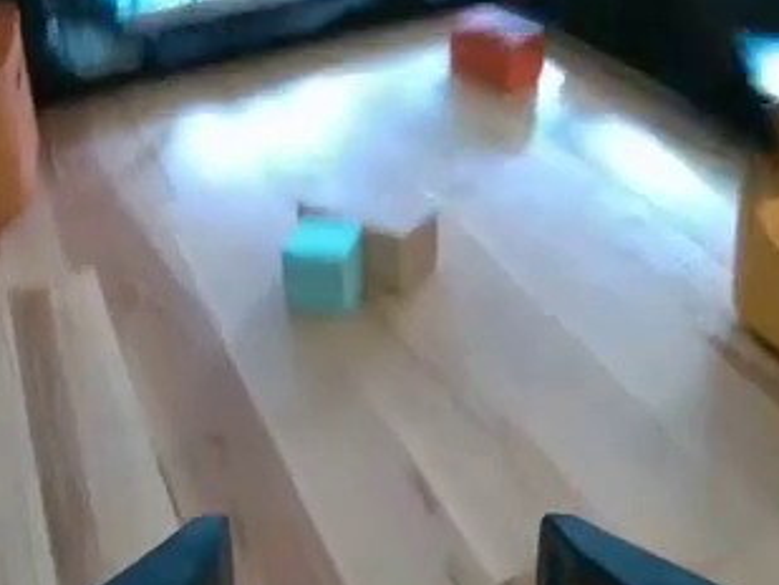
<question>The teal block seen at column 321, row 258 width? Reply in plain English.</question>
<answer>The width across the teal block seen at column 321, row 258 works out to 1.3 in.</answer>
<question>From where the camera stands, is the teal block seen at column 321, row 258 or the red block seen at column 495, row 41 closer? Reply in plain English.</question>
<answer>Between the teal block seen at column 321, row 258 and the red block seen at column 495, row 41, the lens is nearest to the teal block.</answer>
